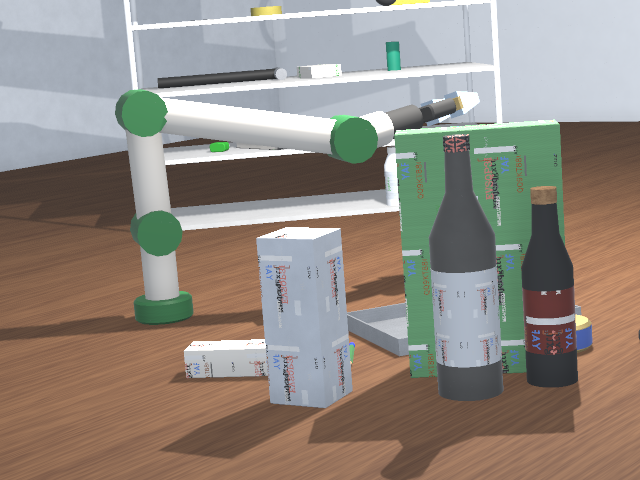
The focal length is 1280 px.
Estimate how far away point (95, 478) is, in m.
1.309
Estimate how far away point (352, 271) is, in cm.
226.3
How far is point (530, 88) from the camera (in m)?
4.773
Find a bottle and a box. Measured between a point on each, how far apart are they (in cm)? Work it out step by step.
Bottle: at (464, 286), depth ≈ 144.6 cm
Box: at (305, 316), depth ≈ 147.2 cm
Gap in the image plane ≈ 18.3 cm
Depth gap = 147.2 - 144.6 = 2.6 cm
Distance = sqrt(gap in the image plane^2 + depth gap^2) = sqrt(18.3^2 + 2.6^2) = 18.5 cm
